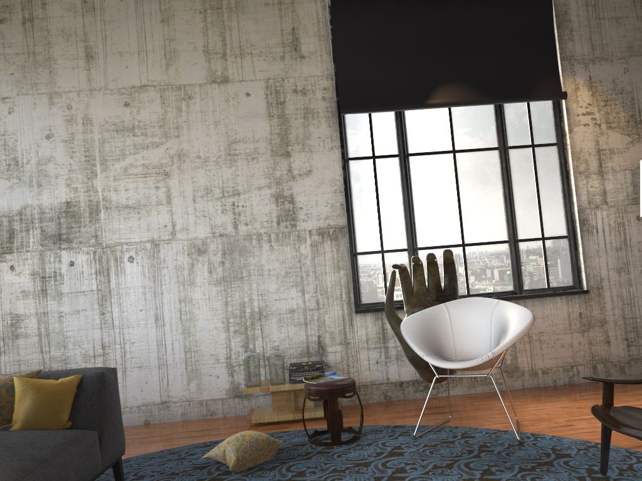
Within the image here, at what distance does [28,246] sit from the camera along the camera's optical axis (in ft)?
18.8

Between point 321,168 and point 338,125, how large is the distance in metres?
0.50

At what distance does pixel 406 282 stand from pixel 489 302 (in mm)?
1024

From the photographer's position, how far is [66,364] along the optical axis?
18.6 feet

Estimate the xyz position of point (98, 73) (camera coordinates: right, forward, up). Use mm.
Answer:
(-2358, 5878, 1957)

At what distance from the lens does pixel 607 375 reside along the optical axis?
591 centimetres

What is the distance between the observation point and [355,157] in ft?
19.8

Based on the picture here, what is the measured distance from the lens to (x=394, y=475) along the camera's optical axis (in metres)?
3.47

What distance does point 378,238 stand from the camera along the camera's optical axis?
6003 millimetres

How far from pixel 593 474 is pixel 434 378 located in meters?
1.34

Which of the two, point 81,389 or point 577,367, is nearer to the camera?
point 81,389

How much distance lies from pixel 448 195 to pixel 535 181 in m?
0.99

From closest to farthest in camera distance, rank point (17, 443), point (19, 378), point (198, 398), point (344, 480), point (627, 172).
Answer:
point (17, 443)
point (19, 378)
point (344, 480)
point (198, 398)
point (627, 172)

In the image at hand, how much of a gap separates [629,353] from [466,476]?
11.7 ft

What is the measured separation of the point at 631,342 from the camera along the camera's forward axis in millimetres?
5945

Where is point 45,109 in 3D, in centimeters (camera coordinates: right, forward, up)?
(-289, 583, 156)

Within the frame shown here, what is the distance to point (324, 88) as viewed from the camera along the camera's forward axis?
5.98 meters

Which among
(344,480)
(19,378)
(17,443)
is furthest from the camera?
(344,480)

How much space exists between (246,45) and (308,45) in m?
0.67

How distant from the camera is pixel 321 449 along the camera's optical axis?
417 centimetres

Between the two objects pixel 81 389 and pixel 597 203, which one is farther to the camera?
pixel 597 203

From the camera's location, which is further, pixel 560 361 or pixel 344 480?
pixel 560 361

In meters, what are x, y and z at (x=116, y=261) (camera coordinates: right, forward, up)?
(-2.11, 5.75, -0.03)
